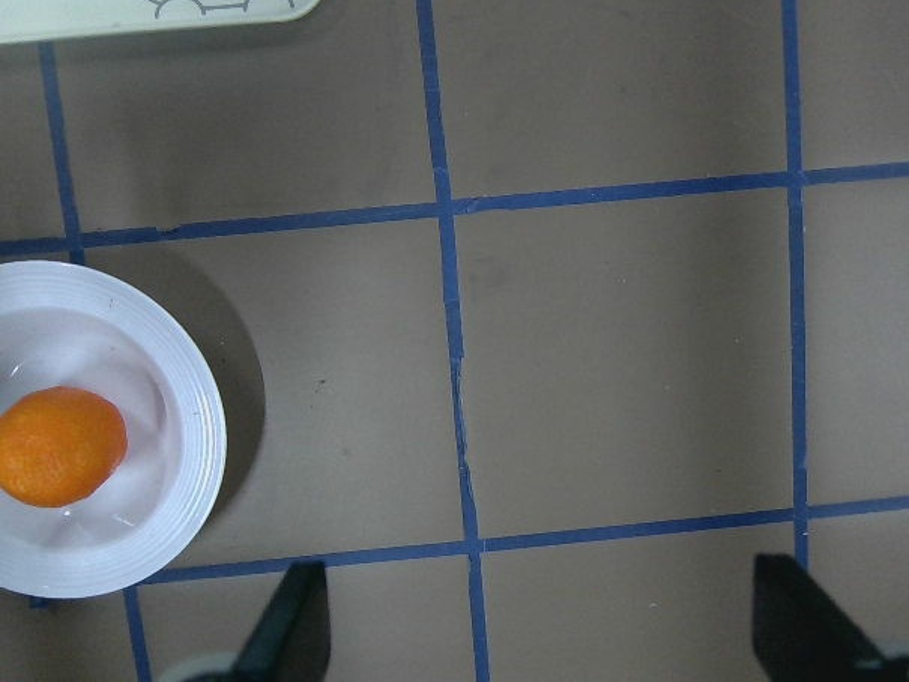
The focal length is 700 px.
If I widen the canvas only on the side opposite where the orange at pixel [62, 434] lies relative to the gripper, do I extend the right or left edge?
right
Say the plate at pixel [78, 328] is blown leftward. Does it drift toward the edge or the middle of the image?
the edge
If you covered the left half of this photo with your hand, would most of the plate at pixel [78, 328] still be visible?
no
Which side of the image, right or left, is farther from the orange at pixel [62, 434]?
right
